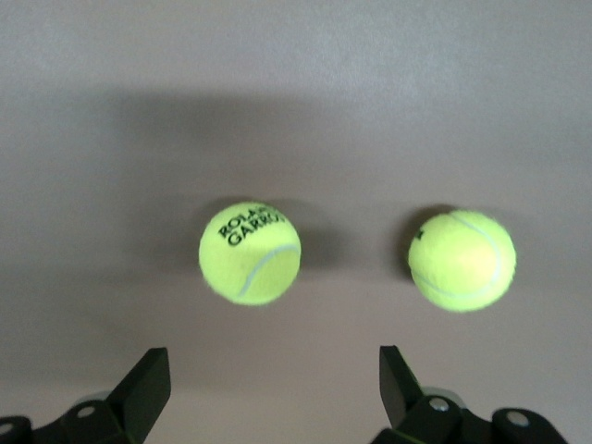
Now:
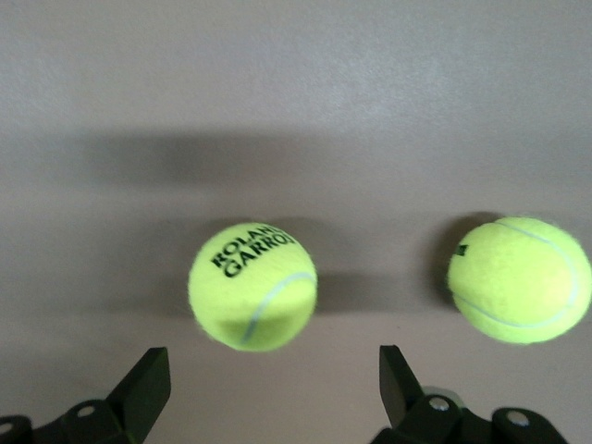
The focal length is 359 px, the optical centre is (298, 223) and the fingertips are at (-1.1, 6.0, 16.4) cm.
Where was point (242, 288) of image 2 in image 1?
[241, 254]
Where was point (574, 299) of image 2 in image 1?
[497, 278]
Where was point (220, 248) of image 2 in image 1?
[226, 222]
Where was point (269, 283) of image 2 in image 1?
[263, 252]
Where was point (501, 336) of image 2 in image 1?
[442, 304]
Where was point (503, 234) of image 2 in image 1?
[450, 224]
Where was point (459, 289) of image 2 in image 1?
[414, 266]
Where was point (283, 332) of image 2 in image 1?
[272, 291]
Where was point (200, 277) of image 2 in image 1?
[208, 244]
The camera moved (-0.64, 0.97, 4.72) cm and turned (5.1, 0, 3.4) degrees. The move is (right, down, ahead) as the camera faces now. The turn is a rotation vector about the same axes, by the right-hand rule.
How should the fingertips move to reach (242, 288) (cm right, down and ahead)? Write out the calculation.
In image 1: (241, 254)
Lens distortion: small
Without the rotation = (241, 254) rotated by (-5.1, 0, -3.4) degrees = (243, 290)
Disparity in y = 290 - 288 = 2 px, too small to triangulate
Depth ≈ 16.6 cm
Right of the camera = (x - centre x) × depth / focal length = (242 - 298) × 16.6 / 359 = -2.6 cm
Down from the camera = (y - centre y) × depth / focal length = (288 - 223) × 16.6 / 359 = 3.0 cm
From the fingertips = (right, down, depth) - fingertips = (-2.6, 3.0, 16.6) - (-1.1, 6.0, 16.4) = (-1.5, -3.0, 0.2) cm
Would closing now pinch that exact spot? no
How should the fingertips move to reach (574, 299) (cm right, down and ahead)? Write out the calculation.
In image 1: (497, 278)
Lens distortion: small
Without the rotation = (497, 278) rotated by (-5.1, 0, -3.4) degrees = (504, 299)
Disparity in x = 504 - 574 = -70 px
Pixels from centre = 504 - 298 = 206 px
Depth = (focal length × move right - pixels from centre × move ahead) / disparity = (359 × (-0.64) - 206 × 4.72) / (-70) = (-229.76 - 972.32) / (-70) = -1202.08 / (-70) = 17.2 cm
Right of the camera ≈ 13.5 cm
Down from the camera ≈ 3.7 cm
From the fingertips = (right, down, depth) - fingertips = (13.5, 3.7, 17.2) - (-1.1, 6.0, 16.4) = (14.6, -2.3, 0.8) cm
Would closing now pinch that exact spot? no
